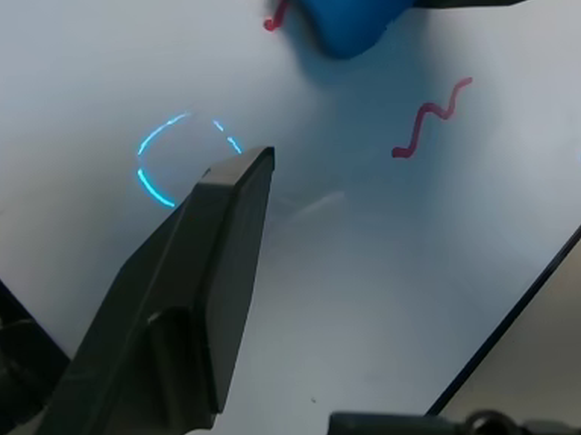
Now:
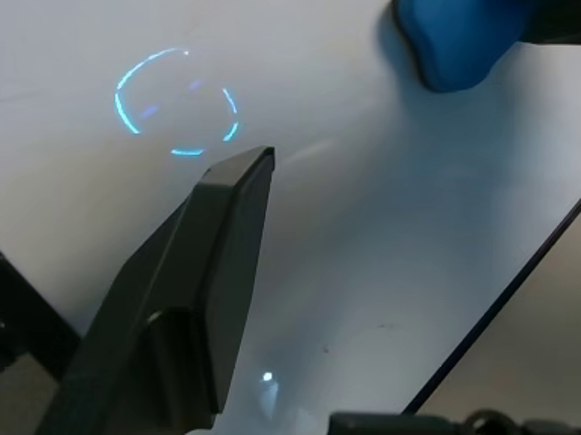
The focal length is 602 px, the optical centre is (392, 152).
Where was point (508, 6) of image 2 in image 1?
moved
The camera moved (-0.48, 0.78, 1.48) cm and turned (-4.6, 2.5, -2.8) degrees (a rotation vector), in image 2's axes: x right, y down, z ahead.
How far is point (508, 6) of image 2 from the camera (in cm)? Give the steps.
Match in image 1: it moved, so can't triangulate
Depth by eye ~ 19.9 cm
